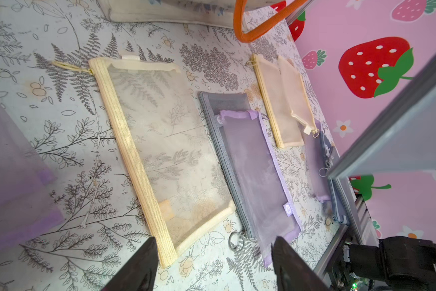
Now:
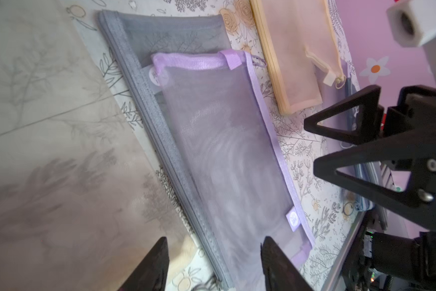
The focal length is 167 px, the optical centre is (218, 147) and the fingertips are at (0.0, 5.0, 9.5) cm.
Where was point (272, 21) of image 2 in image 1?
[271, 95]
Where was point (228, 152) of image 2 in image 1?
[251, 162]
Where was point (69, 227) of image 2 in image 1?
[185, 180]
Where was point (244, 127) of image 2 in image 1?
[259, 151]
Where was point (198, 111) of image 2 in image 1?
[237, 138]
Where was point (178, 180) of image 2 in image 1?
[227, 170]
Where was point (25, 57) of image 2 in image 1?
[175, 108]
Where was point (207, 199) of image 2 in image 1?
[241, 184]
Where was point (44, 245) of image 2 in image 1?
[177, 185]
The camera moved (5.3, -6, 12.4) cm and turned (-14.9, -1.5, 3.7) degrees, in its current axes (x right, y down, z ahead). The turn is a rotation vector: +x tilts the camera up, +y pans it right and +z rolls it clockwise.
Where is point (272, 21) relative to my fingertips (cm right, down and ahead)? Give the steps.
In image 1: (271, 95)
Lens distortion: small
With the camera's turn undone = (271, 95) rotated by (14.9, 1.5, -3.7) degrees = (278, 37)
Parallax in y = 37 - 21 = 16 px
Pixels from centre = 37 - 147 = -110 px
Depth = (focal length * move down - pixels from centre * move ahead) / parallax = (167 * (-6) - (-110) * 12.4) / 16 = (-1002 - (-1364)) / 16 = 362 / 16 = 22.6 cm
Right of the camera ~ 7.3 cm
Down from the camera ~ -16.0 cm
Offset = (right, down, depth) - fingertips = (7.3, -16.0, 22.6) - (0.0, 5.0, 9.5) = (7.3, -21.0, 13.1) cm
Would the fingertips close on that exact spot? no
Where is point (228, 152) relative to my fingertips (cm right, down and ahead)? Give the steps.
In image 1: (251, 162)
Lens distortion: small
With the camera's turn undone = (251, 162) rotated by (14.9, 1.5, -3.7) degrees = (256, 116)
Parallax in y = 116 - 152 = -36 px
Pixels from centre = 116 - 147 = -31 px
Depth = (focal length * move down - pixels from centre * move ahead) / parallax = (167 * (-6) - (-31) * 12.4) / (-36) = (-1002 - (-384.4)) / (-36) = -617.6 / (-36) = 17.2 cm
Right of the camera = (x - centre x) * depth / focal length = (228 - 218) * 17.2 / 167 = 1.0 cm
Down from the camera = (y - centre y) * depth / focal length = (152 - 147) * 17.2 / 167 = 0.5 cm
Offset = (right, down, depth) - fingertips = (1.0, 0.5, 17.2) - (0.0, 5.0, 9.5) = (1.0, -4.5, 7.7) cm
Would the fingertips close on that exact spot? no
